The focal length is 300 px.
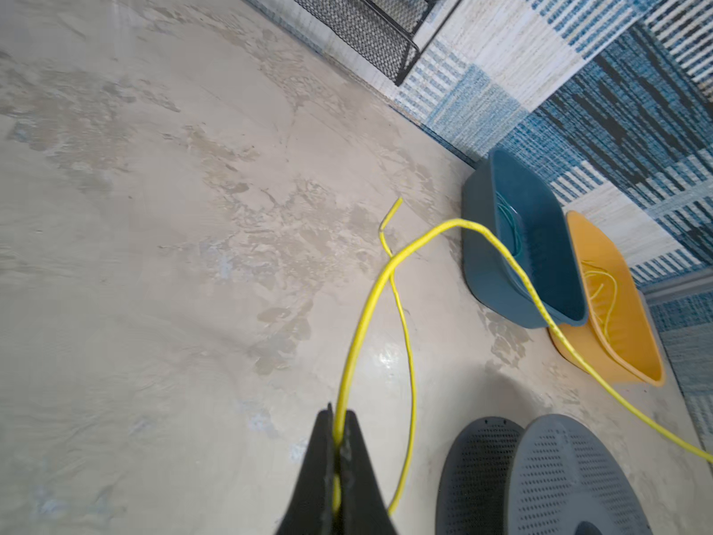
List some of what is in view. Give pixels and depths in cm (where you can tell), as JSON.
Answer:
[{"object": "grey perforated spool", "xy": [554, 473], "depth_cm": 25.7}, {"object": "cable", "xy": [366, 314]}]

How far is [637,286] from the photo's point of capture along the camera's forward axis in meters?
0.780

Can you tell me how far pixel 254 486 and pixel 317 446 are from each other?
0.548 ft

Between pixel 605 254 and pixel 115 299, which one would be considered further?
pixel 605 254

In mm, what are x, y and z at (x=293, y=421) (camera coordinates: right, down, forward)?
(-49, 109, 229)

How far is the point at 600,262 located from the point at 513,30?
15.94 inches

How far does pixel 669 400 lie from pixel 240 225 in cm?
78.7

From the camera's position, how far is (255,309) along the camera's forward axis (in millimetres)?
246

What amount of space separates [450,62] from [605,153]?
0.315 meters

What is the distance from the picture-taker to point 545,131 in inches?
20.60

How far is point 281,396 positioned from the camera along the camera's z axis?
0.231 metres

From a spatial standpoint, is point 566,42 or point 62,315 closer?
point 62,315

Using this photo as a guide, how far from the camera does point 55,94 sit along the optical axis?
0.736ft

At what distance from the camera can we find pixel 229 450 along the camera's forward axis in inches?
7.89

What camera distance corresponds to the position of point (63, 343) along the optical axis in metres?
0.175

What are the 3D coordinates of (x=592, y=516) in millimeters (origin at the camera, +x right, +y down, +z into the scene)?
(191, 189, 262)

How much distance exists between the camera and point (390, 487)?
0.818ft

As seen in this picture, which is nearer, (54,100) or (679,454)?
(54,100)
